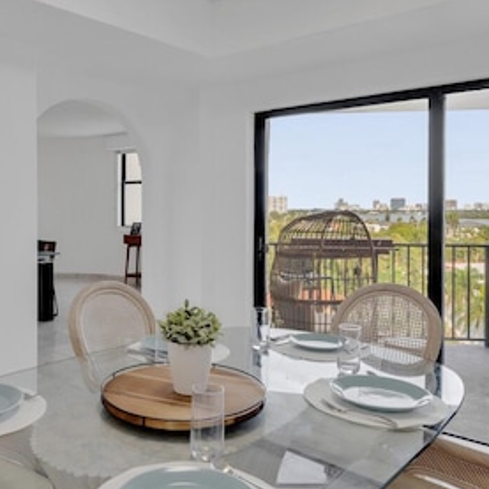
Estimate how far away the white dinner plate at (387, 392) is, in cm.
174.1
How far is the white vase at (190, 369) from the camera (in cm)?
164.8
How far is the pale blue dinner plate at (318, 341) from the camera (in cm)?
237.3
